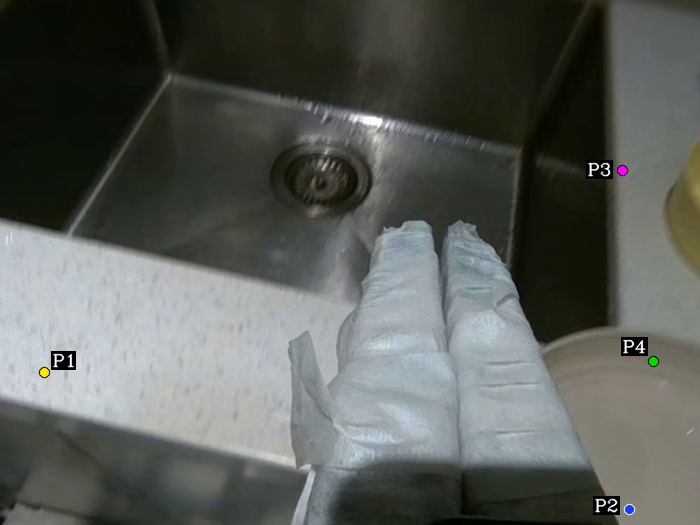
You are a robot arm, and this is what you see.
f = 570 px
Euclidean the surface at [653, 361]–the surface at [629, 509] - 3 inches.
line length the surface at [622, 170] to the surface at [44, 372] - 16 inches.
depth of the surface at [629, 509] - 10 inches.
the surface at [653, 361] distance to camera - 12 inches.
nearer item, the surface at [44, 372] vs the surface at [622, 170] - The surface at [44, 372].
